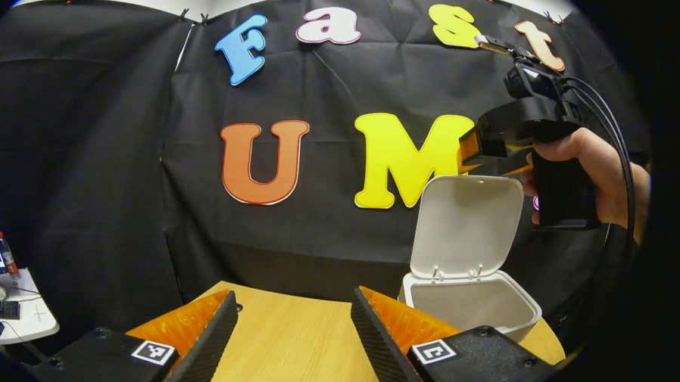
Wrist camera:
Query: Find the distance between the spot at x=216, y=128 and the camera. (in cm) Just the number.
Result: 66.8
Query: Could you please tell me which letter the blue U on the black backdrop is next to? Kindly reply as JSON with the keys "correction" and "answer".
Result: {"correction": "The U is orange-red, not blue.", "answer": "M"}
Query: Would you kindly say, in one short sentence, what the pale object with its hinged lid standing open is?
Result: It is a small white bin.
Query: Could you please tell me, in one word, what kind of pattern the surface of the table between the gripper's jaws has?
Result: Woodgrain
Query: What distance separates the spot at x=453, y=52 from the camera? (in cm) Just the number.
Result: 58.7
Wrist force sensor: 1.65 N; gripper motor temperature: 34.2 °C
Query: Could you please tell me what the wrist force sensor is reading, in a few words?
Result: It reads 1.65 N.
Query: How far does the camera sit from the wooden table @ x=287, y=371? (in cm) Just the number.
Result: 33.6
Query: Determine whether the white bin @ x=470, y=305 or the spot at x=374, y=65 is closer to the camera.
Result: white bin @ x=470, y=305
